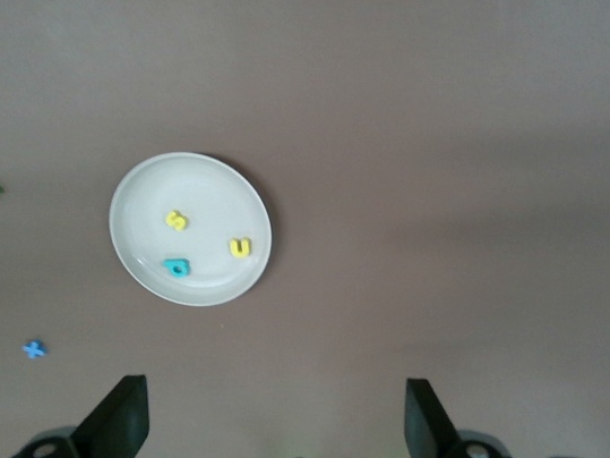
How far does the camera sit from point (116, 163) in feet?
1.756

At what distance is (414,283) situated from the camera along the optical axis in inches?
22.39

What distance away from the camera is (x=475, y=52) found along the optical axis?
0.472 m

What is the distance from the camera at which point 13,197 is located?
1.831ft

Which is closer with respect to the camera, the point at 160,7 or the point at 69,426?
the point at 160,7

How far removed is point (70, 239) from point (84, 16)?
273 mm

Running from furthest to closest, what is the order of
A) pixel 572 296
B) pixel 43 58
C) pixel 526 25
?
pixel 572 296, pixel 43 58, pixel 526 25

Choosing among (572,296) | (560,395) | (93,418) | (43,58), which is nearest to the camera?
(93,418)

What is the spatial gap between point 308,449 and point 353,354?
0.189 m

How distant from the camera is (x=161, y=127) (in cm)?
51.7

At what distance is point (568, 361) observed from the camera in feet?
1.950

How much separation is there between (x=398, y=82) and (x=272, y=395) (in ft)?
1.515

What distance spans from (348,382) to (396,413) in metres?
0.090

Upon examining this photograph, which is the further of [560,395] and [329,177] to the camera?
[560,395]

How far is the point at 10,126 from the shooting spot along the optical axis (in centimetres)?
52.7

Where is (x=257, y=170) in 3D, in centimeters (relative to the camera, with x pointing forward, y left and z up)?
(52.9, 5.7, 7.0)

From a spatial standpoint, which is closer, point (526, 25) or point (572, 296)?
point (526, 25)

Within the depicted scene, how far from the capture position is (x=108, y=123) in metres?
0.519

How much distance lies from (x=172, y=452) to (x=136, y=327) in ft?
0.761

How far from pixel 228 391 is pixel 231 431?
7.5cm

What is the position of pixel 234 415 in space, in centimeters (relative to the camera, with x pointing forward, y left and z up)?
(65.9, 10.6, -28.1)

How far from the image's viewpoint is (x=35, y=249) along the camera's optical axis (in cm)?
58.2

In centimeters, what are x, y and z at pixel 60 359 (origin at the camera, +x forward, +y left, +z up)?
(64.2, 35.9, -19.2)
